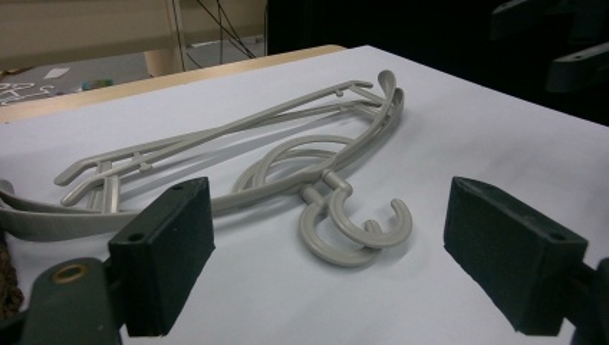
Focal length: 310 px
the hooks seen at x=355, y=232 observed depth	22.3 cm
